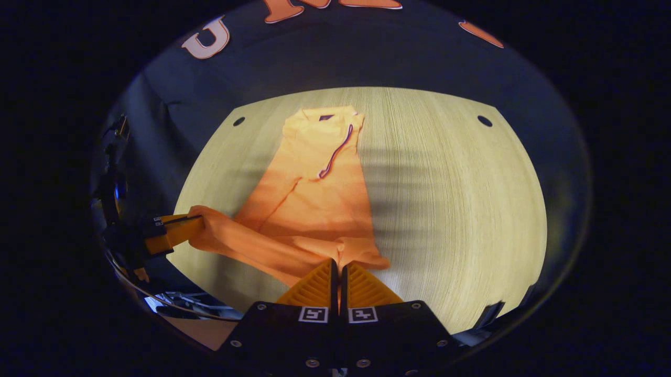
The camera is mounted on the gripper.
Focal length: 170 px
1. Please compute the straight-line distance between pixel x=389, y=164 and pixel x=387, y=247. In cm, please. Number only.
17.8
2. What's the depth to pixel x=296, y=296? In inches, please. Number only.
3.4
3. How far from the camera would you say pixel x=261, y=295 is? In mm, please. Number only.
226
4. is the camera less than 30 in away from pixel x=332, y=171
Yes
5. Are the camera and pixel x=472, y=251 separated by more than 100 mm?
Yes
